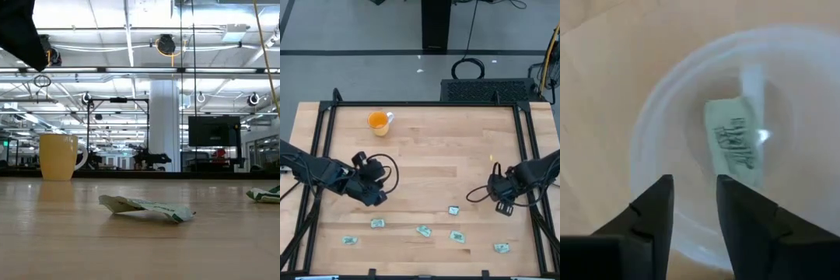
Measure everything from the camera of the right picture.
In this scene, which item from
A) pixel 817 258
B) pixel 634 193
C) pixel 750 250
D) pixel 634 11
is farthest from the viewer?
pixel 634 193

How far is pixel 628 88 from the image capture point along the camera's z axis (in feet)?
0.47

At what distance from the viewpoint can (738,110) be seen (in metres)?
0.14

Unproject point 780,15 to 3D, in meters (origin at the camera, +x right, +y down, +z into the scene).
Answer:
(0.041, -0.063, 0.134)

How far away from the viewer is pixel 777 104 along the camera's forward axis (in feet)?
0.49

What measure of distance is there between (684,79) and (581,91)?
2.42 inches

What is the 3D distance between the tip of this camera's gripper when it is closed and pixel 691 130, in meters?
0.05

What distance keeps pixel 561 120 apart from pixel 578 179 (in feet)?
0.14

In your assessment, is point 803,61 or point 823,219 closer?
point 803,61

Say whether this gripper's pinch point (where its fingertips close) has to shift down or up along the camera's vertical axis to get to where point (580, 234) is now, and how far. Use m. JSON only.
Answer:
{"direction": "down", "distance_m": 0.052}

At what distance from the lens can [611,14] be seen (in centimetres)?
12.8

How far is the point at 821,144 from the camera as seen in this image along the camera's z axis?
0.527 ft

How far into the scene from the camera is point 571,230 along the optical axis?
176mm

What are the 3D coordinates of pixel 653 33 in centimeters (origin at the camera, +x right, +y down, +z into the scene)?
(-2.5, -5.7, 13.3)

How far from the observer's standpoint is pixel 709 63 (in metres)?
0.14

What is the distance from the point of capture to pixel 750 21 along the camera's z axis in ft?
0.44

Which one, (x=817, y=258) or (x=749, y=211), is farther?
(x=749, y=211)

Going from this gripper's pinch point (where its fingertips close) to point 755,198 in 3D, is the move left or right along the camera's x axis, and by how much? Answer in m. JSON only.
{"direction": "right", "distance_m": 0.020}

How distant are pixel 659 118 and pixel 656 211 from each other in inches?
3.42

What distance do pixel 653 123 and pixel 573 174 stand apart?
0.216 feet

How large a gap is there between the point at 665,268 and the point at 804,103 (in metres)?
0.12

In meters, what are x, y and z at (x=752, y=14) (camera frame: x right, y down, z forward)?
(0.026, -0.064, 0.133)

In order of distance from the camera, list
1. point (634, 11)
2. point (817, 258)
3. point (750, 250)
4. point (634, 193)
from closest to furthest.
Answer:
point (817, 258) < point (750, 250) < point (634, 11) < point (634, 193)

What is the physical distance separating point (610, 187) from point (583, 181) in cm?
1.9

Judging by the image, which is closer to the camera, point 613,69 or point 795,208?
point 613,69

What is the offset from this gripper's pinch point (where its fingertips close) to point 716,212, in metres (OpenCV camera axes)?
(0.013, 0.030, 0.064)

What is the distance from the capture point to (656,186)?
3.52 inches
